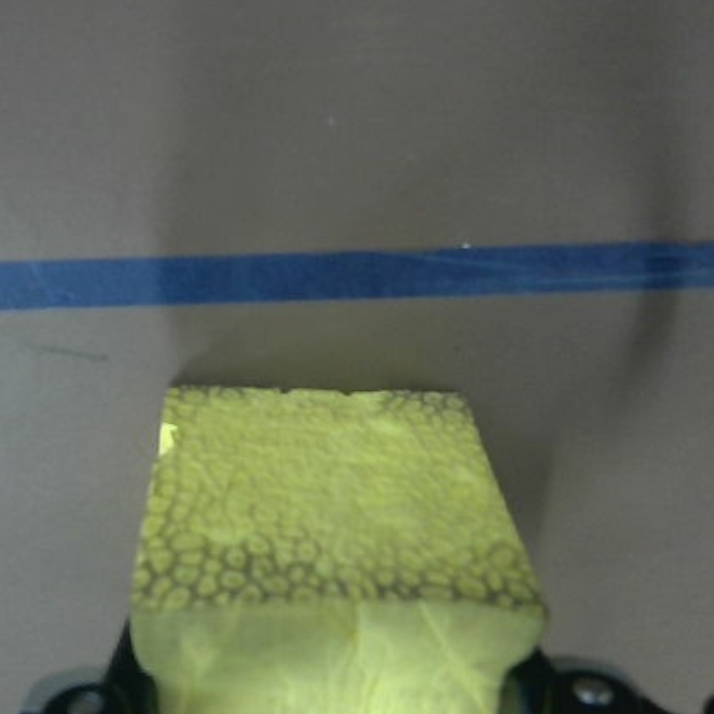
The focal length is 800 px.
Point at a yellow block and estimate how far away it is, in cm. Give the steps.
Pixel: (331, 535)
Edge pixels: (135, 559), (528, 559)
Size in pixels = 528 - 135 = 393 px
Real size ≈ 5.9 cm
Distance = focal length · real size / size in pixels = 800 · 5.9 / 393 = 12.0 cm
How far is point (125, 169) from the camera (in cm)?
14.1
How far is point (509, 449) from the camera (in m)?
0.169
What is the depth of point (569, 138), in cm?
14.0
